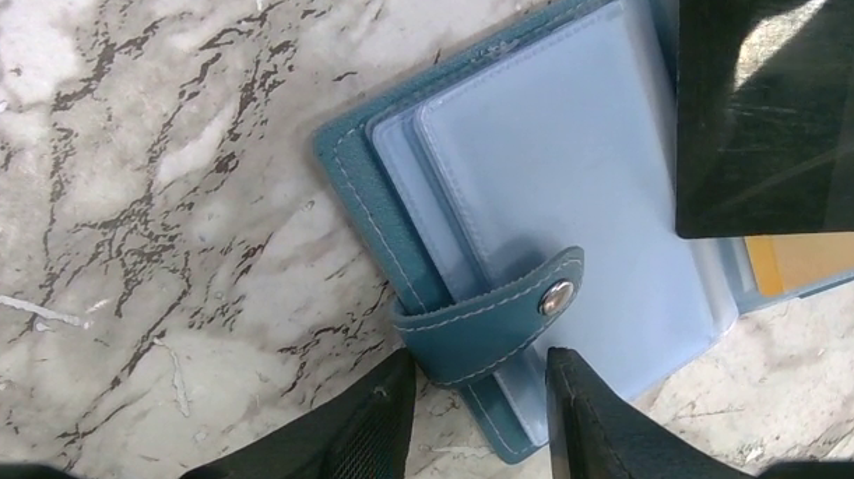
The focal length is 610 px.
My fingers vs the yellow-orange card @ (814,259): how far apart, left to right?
3.6 inches right

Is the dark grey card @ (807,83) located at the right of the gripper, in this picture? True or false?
true

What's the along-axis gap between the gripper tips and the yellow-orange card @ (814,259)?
1.2 inches

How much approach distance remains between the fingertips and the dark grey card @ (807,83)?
1.5 inches

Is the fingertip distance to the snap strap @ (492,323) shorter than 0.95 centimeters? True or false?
false

